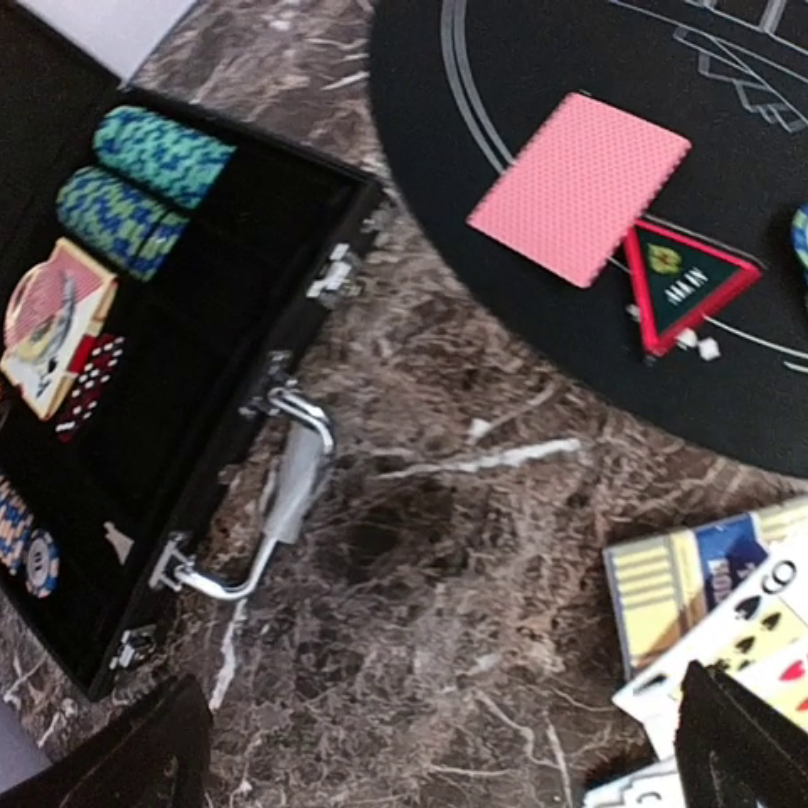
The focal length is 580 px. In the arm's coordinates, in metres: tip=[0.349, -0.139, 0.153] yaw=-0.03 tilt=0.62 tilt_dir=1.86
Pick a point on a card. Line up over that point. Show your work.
Card: pixel (596, 164)
Spot straight below the gripper: (517, 592)
Gap right in the image: about 0.047 m
Gap up in the image: about 0.180 m
Image right, in the arm's axes = (cos(yaw), sin(yaw)) = (cos(-0.03), sin(-0.03)) = (1.000, -0.030)
Image up, in the arm's axes = (-sin(yaw), cos(yaw)) = (0.030, 1.000)
Move = gap right * image right + gap up * image up = 0.047 * (1.000, -0.030) + 0.180 * (0.030, 1.000) = (0.052, 0.179) m
Target = tip + move = (0.349, -0.139) + (0.052, 0.179) = (0.401, 0.040) m
Length of the move = sqrt(0.052^2 + 0.179^2) = 0.186 m
Lined up before moving (within 0.02 m)? 0.186 >= 0.02, so no
